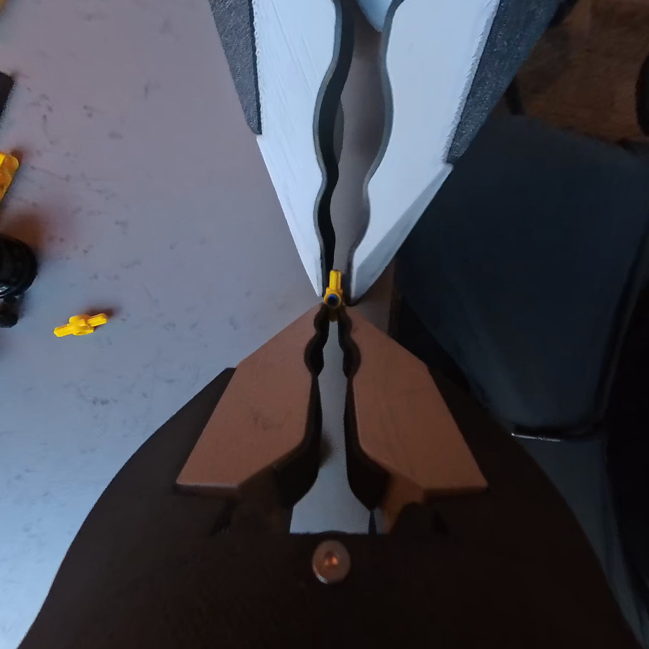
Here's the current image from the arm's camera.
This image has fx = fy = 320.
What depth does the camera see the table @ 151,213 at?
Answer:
~16.5 cm
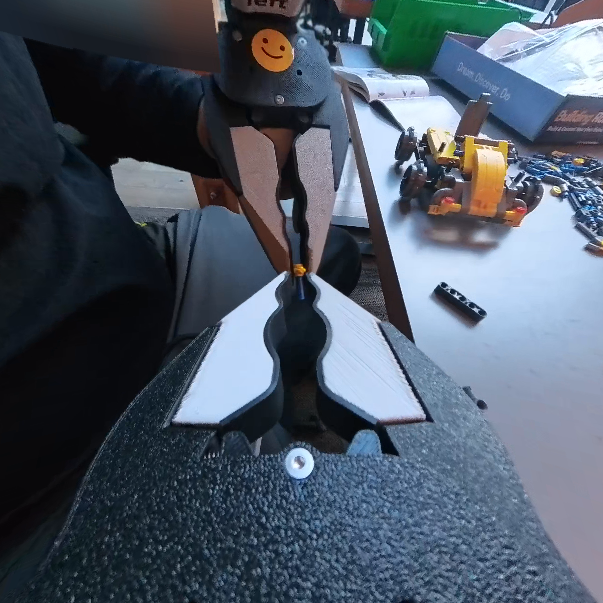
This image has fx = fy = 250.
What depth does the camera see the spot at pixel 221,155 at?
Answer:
~15.1 cm
